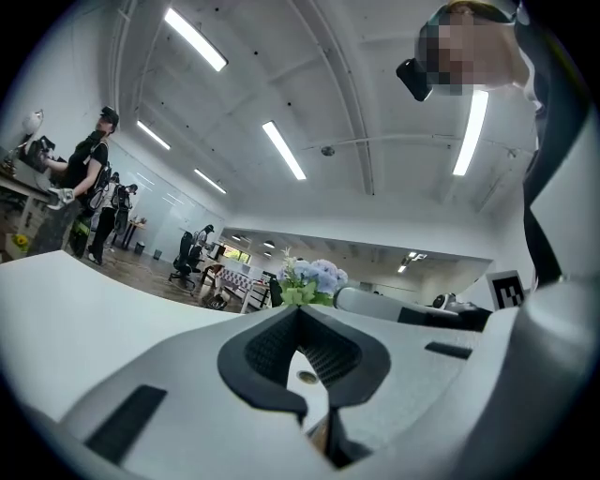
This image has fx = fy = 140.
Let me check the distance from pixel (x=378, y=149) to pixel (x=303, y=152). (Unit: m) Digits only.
1.64
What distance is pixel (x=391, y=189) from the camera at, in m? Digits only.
2.95
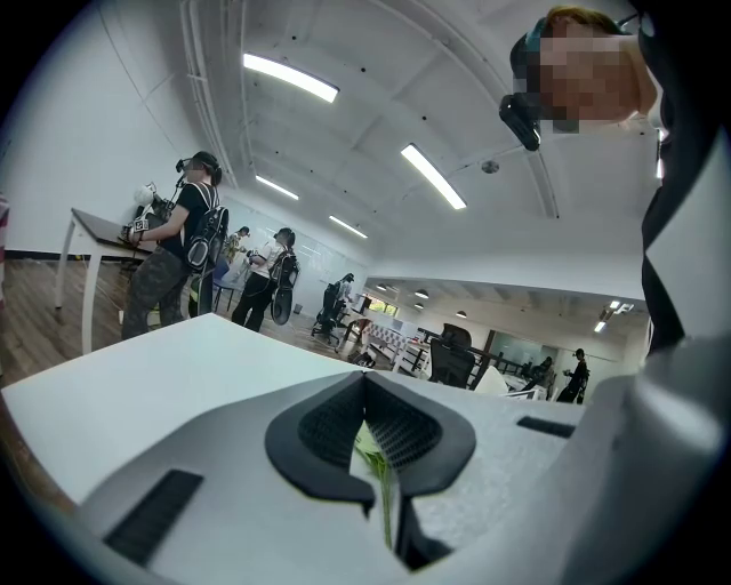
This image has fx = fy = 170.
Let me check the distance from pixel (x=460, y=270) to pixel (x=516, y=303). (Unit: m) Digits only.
2.99
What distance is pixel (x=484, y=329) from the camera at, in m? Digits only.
4.98
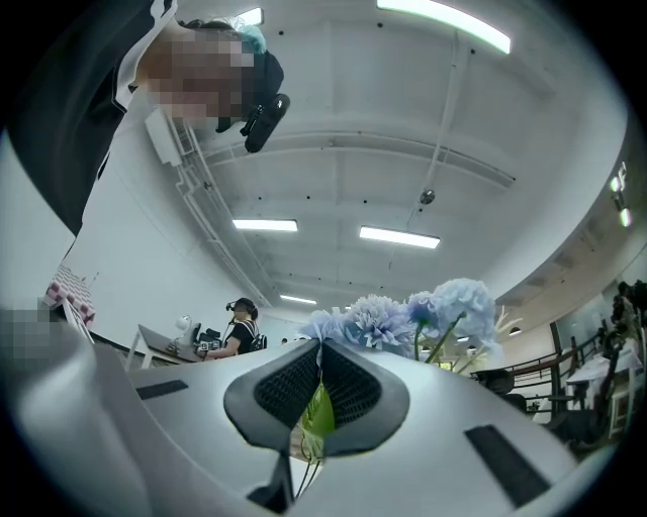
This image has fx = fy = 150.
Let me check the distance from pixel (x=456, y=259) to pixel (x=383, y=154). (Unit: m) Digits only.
3.04
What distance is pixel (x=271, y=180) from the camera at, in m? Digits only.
2.62
